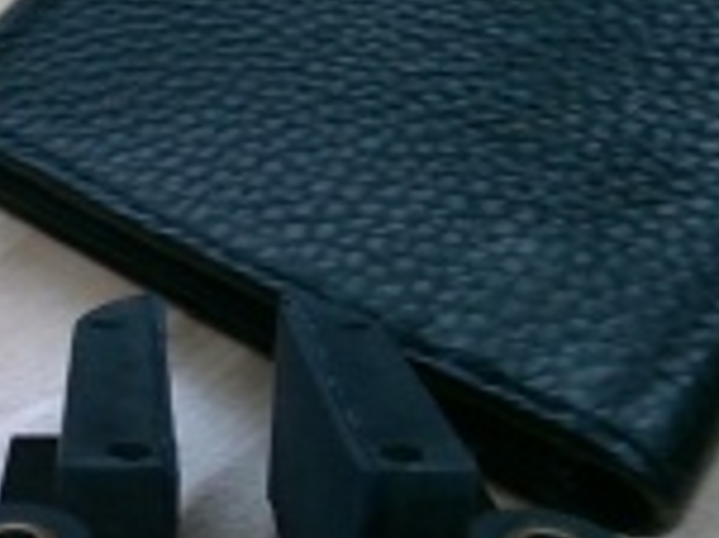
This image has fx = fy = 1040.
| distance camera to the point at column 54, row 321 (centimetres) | 12.5 |
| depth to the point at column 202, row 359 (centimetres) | 12.4 |
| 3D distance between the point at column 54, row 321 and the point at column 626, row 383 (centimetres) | 6.5 |
